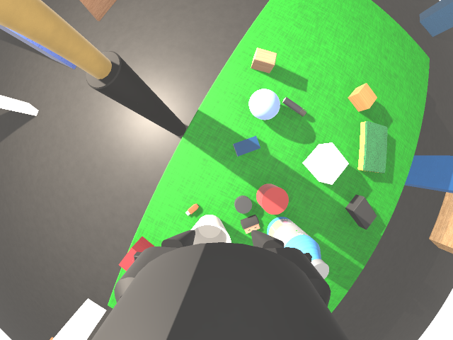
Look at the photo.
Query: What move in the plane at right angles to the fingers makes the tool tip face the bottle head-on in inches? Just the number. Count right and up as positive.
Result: [+4.2, -2.5]
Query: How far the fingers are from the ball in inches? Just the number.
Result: 9.7
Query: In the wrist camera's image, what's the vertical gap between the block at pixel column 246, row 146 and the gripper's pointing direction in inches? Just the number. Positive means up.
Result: +3.0
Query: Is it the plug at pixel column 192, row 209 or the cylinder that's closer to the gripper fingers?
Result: cylinder
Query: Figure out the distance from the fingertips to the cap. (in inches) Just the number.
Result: 9.0
